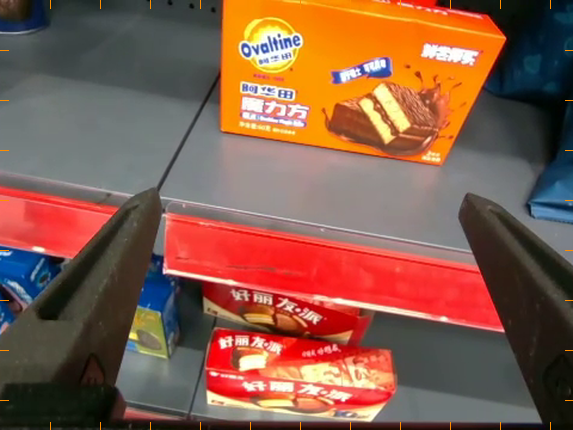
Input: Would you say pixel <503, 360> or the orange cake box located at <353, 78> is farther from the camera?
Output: Pixel <503, 360>
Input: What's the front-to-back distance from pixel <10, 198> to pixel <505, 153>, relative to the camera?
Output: About 93 mm
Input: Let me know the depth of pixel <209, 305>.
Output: About 659 mm
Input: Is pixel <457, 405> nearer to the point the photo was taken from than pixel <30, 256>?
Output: Nope
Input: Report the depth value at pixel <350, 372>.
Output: About 525 mm
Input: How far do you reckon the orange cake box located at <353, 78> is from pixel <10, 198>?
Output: About 240 mm
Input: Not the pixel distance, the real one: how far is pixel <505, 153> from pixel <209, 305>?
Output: About 498 mm
